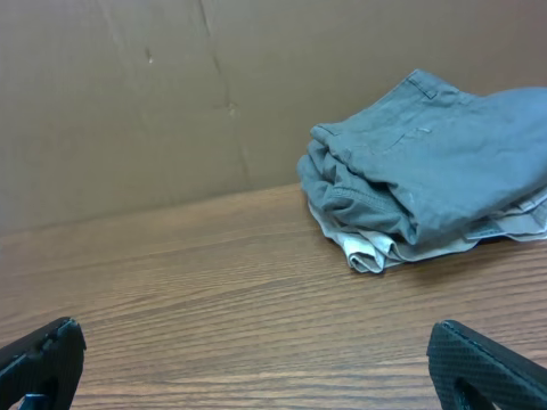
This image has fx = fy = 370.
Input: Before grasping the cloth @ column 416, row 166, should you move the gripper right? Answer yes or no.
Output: Yes.
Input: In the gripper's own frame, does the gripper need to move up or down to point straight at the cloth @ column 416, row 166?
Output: The gripper should go down.
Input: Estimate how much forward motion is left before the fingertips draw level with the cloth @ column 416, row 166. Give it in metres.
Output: 0.291m in the pointing direction.
